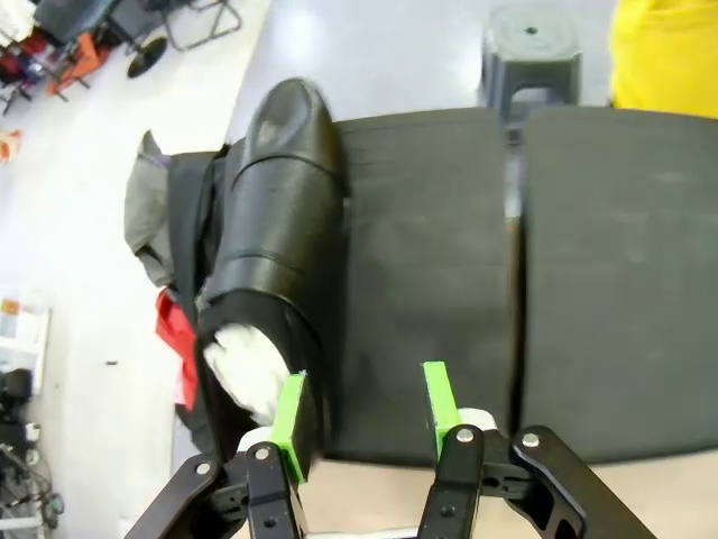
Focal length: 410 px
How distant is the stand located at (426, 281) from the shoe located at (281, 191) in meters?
0.112
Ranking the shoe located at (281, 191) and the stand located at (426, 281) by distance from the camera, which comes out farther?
stand
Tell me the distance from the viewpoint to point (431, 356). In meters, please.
0.270
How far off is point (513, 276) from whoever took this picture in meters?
0.256
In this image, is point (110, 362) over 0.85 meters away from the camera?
Yes
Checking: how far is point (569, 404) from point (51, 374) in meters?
2.363
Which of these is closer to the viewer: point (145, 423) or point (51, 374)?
point (145, 423)
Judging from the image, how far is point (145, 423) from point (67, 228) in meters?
1.306
